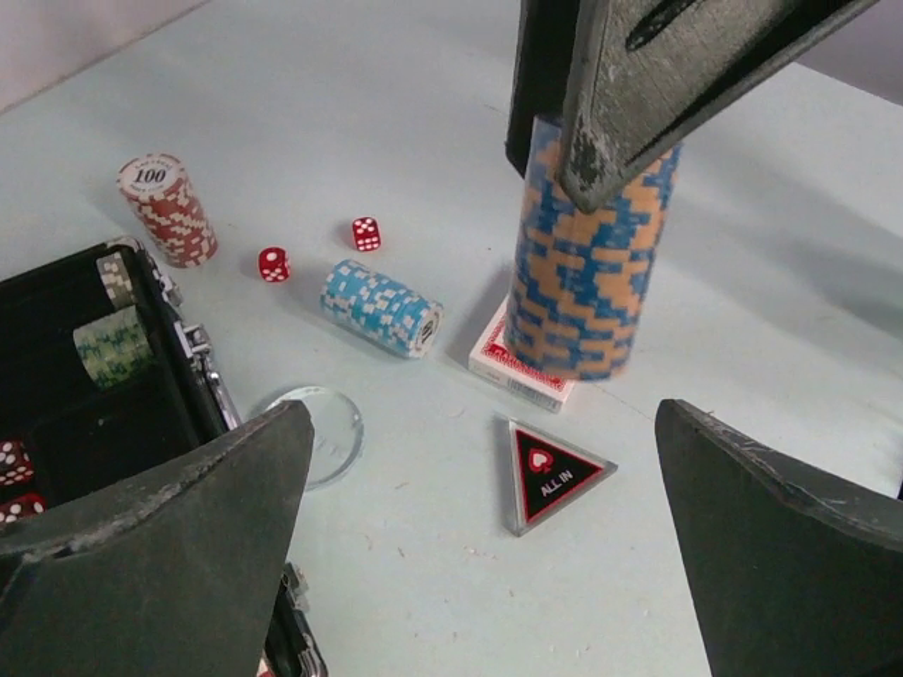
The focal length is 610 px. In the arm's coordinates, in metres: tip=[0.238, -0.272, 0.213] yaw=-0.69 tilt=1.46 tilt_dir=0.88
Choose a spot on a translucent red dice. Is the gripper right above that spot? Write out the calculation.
Translucent red dice: pixel (368, 239)
Going straight down, the gripper lands at: (465, 584)
Gap right in the image ≈ -0.072 m
Gap up in the image ≈ 0.227 m
Image right, in the arm's axes = (cos(yaw), sin(yaw)) = (cos(-0.69), sin(-0.69)) = (0.771, -0.637)
Image up, in the arm's axes = (-sin(yaw), cos(yaw)) = (0.637, 0.771)
Move = gap right × image right + gap up × image up = -0.072 × (0.771, -0.637) + 0.227 × (0.637, 0.771) = (0.089, 0.221) m
New position = tip + move = (0.238, -0.272) + (0.089, 0.221) = (0.327, -0.051) m
Distance to move = √(0.089² + 0.221²) = 0.238 m
Lined up (within 0.02 m)? 0.238 ≥ 0.02, so no
